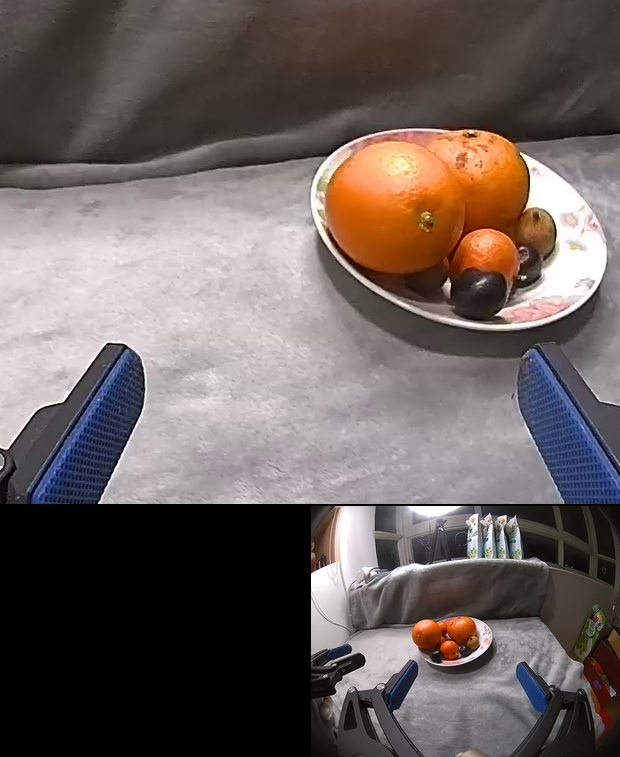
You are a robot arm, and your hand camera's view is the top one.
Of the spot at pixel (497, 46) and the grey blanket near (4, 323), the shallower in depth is the grey blanket near (4, 323).
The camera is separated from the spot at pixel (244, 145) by 0.38m.
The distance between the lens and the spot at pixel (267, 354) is 0.26m.
